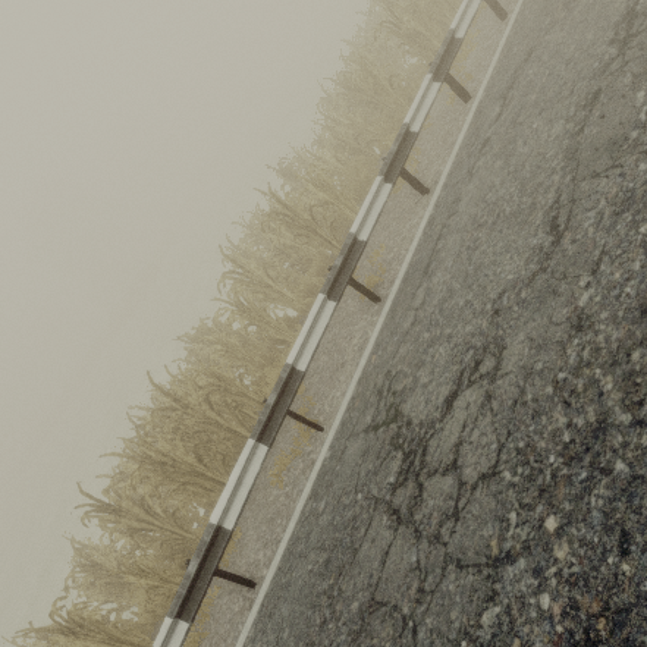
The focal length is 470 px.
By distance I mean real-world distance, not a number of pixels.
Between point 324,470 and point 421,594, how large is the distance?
2.16m

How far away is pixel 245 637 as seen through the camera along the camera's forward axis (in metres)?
4.98

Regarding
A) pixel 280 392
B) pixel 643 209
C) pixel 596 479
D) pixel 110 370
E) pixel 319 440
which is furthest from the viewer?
pixel 110 370

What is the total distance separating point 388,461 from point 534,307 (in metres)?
1.95

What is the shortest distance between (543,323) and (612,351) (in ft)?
2.21

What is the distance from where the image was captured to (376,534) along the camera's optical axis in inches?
162

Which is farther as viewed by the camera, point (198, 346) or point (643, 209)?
point (198, 346)

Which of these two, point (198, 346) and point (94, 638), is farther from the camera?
point (198, 346)

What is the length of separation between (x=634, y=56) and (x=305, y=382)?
5622mm

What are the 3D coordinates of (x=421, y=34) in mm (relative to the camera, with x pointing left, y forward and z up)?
(-2091, 10126, 6149)

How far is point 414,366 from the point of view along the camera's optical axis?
4.99 meters

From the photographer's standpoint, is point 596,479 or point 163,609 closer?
point 596,479

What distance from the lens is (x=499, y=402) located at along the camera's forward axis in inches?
147

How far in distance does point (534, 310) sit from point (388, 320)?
2.29 metres

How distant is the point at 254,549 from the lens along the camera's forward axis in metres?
6.09

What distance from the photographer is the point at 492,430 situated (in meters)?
3.66

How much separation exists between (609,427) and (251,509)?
203 inches

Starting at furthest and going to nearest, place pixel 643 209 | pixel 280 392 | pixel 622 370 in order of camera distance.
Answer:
pixel 280 392 → pixel 643 209 → pixel 622 370

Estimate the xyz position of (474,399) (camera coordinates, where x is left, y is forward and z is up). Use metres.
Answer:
(-1.28, 3.98, -0.65)

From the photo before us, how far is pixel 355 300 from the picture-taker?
756 cm
